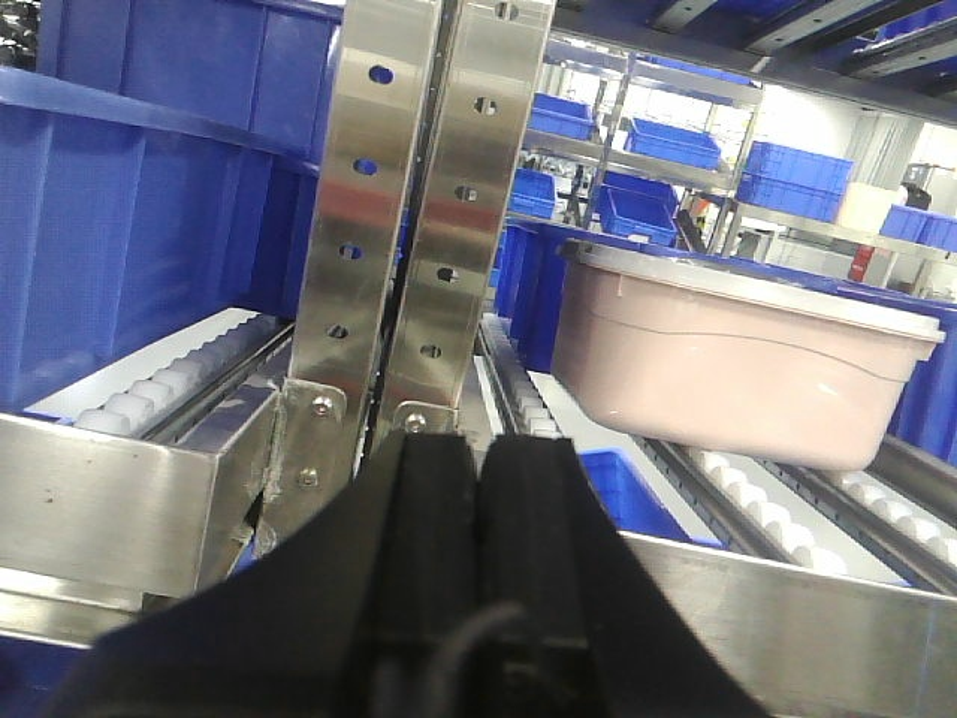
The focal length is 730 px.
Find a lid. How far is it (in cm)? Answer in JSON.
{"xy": [679, 272], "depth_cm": 57.4}
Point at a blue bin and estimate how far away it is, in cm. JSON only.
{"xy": [241, 63], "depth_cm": 80.6}
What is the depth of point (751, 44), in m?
1.088
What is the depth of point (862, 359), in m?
0.604
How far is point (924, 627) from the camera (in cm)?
36.4
